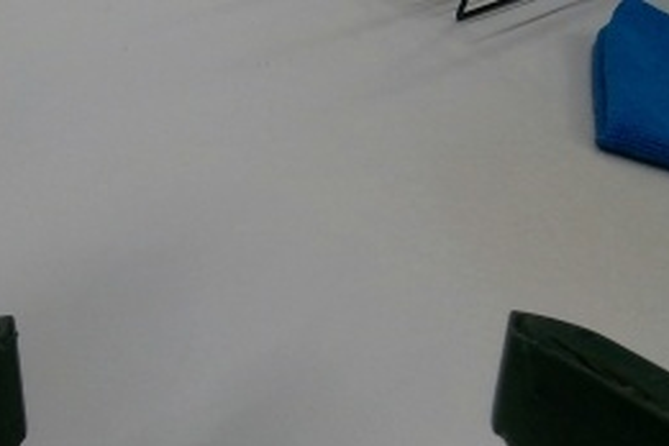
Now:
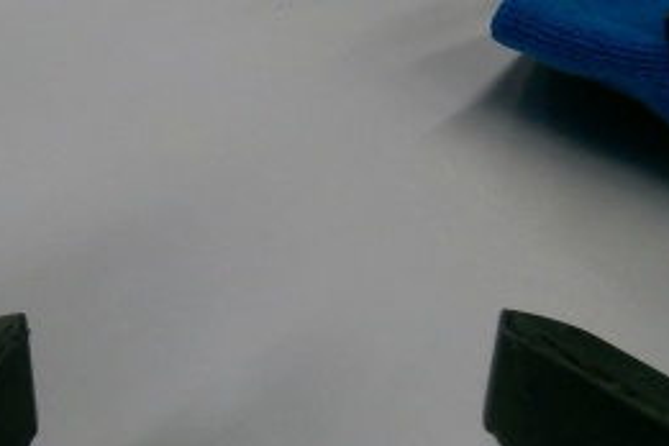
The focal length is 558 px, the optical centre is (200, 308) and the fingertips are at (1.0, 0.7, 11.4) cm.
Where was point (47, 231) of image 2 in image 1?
[43, 262]
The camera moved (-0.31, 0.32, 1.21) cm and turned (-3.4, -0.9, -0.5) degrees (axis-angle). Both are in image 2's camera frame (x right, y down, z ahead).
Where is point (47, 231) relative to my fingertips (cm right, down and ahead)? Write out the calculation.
Match in image 1: (43, 262)
Lens distortion: small
Without the rotation = (43, 262) rotated by (3.4, 0.9, 0.5) degrees = (52, 227)
Shift in x = 52 - 47 = 5 px, too small to triangulate
Estimated depth ≈ 18.3 cm
Right of the camera = (x - centre x) · depth / focal length = (47 - 200) · 18.3 / 558 = -5.0 cm
Down from the camera = (y - centre y) · depth / focal length = (231 - 308) · 18.3 / 558 = -2.5 cm
Offset = (right, down, depth) - fingertips = (-5.0, -2.5, 18.3) - (1.0, 0.7, 11.4) = (-6.0, -3.2, 6.9) cm
Is that point where the fingertips would close? no
